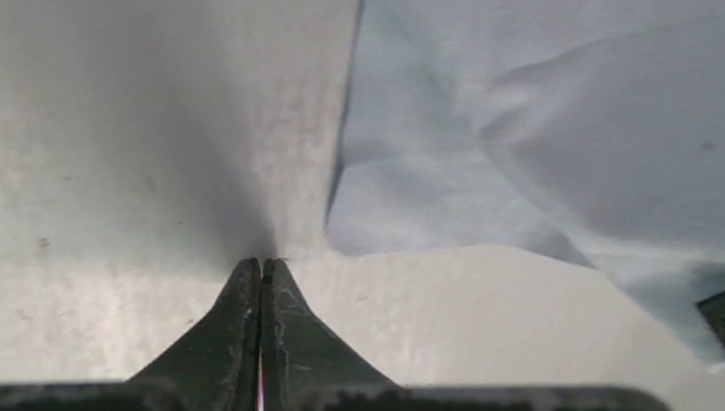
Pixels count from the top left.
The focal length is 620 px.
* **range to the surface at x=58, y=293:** 132 millimetres.
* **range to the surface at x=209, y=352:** 87 millimetres.
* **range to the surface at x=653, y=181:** 154 millimetres.
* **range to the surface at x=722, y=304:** 141 millimetres.
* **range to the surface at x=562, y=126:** 149 millimetres.
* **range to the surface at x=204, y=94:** 118 millimetres.
